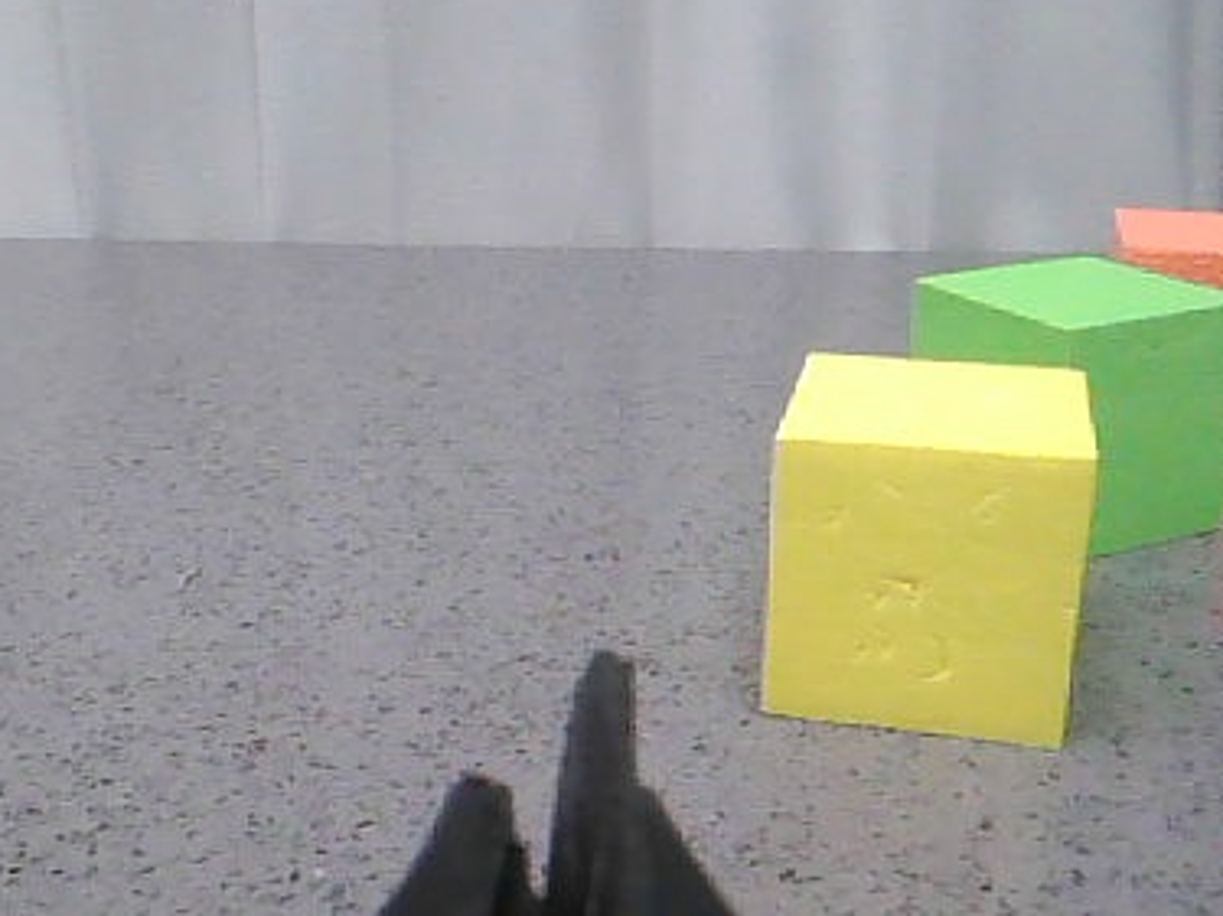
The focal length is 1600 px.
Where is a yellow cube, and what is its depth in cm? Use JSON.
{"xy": [934, 490], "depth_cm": 30.6}
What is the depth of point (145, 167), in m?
0.77
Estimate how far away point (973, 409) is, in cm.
32.3
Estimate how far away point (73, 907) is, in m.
0.27
